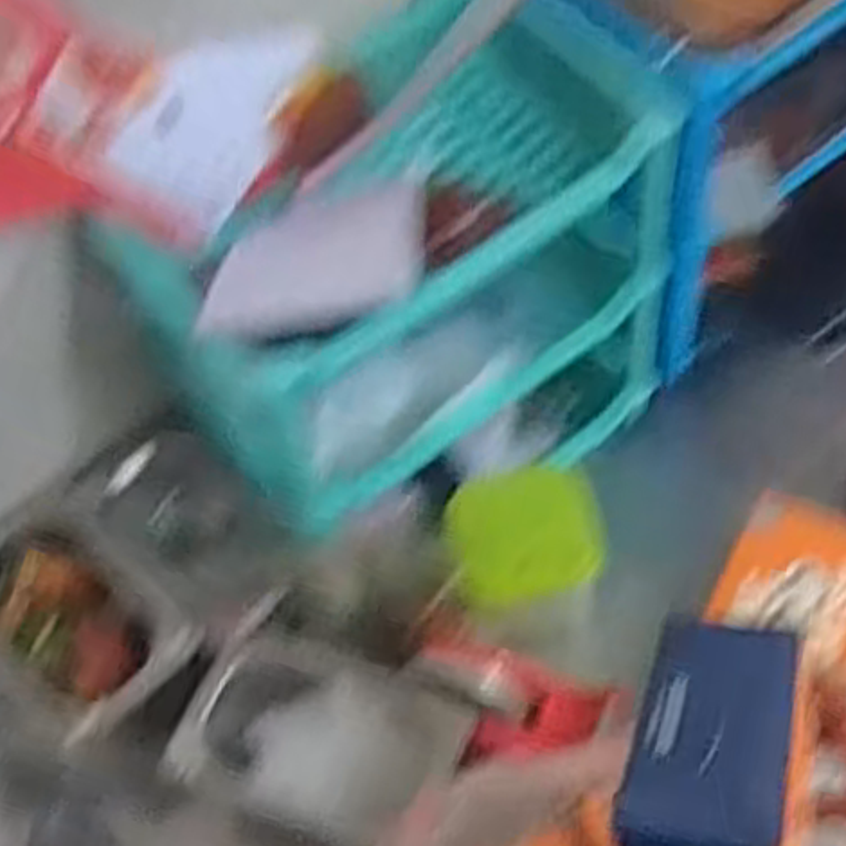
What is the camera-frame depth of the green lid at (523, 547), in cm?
81.8
